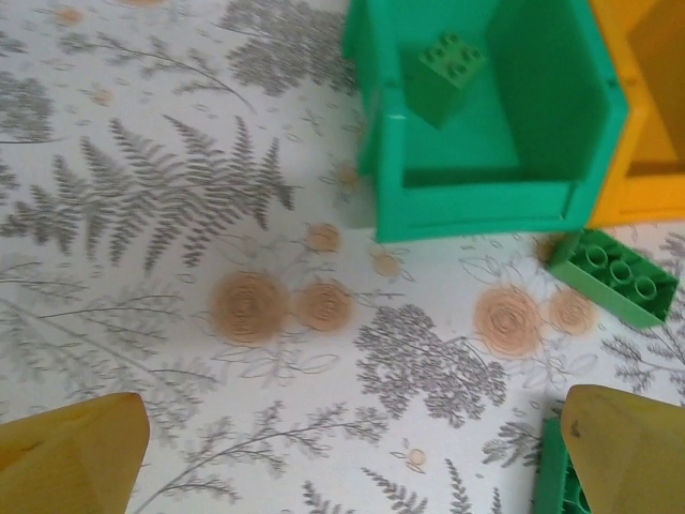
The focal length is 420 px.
Distance from the spot at pixel (124, 326) to the green brick seen at (552, 482), in m? Format: JSON
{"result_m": 0.226}
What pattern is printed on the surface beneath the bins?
The surface bears a botanical print of grey fern-like foliage and round tan flowers.
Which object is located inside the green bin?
A green toy brick
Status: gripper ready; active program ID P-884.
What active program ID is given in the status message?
The active program ID is P-884.
Seen from the camera, which is farther off, the spot at pixel (270, 484) or the spot at pixel (279, 290)? Format: JSON
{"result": "spot at pixel (279, 290)"}
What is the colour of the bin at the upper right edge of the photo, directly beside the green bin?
The bin is orange.
Estimate the distance that separates the spot at pixel (284, 346) and the spot at pixel (474, 200). Measure in m. Format: JSON
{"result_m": 0.125}
Give me the depth of the green brick seen at (552, 482). Measure in m. Format: JSON
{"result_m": 0.200}
